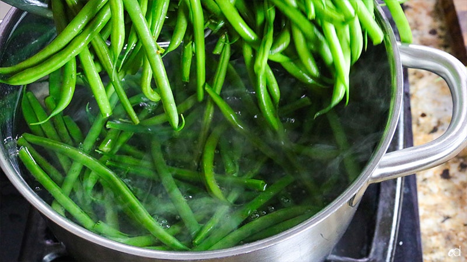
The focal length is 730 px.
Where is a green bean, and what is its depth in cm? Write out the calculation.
Location: (114, 187)
Edges: (24, 133), (187, 248)
Span in the image = sqrt((187 - 24)^2 + (248 - 133)^2) = 199 px
True span ≈ 11.5 cm
Distance = focal length * true span / span in the image = 730 * 11.5 / 199 = 42.2 cm
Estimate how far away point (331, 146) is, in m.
0.454
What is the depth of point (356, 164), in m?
0.425
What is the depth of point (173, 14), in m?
0.438
